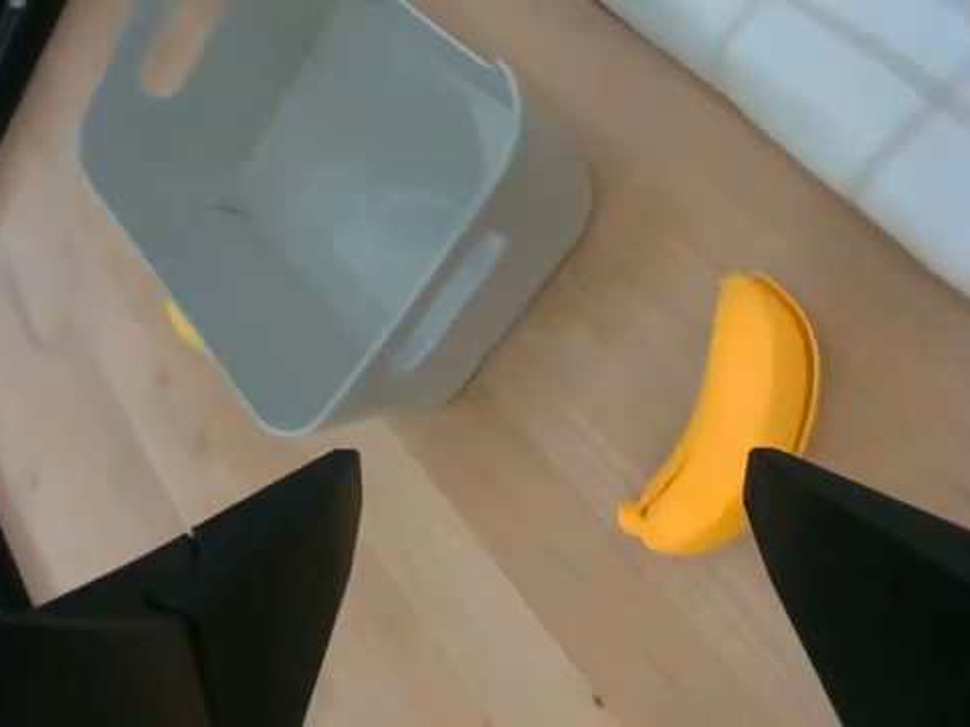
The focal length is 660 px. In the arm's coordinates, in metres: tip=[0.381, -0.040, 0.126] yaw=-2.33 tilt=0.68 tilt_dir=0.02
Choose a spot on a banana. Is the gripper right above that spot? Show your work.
Banana: pixel (758, 400)
Where the gripper would land: (710, 466)
Gap right in the picture ≈ 0.015 m
Gap up in the picture ≈ 0.019 m
Picture right, in the arm's axes = (cos(yaw), sin(yaw)) = (cos(-2.33), sin(-2.33)) = (-0.688, -0.725)
Picture up, in the arm's axes = (-sin(yaw), cos(yaw)) = (0.725, -0.688)
Move = gap right × picture right + gap up × picture up = 0.015 × (-0.688, -0.725) + 0.019 × (0.725, -0.688) = (0.003, -0.024) m
New position = tip + move = (0.381, -0.040) + (0.003, -0.024) = (0.384, -0.064) m
Length of the move = √(0.003² + (-0.024)²) = 0.024 m
Lined up (within 0.02 m)? 0.024 ≥ 0.02, so no
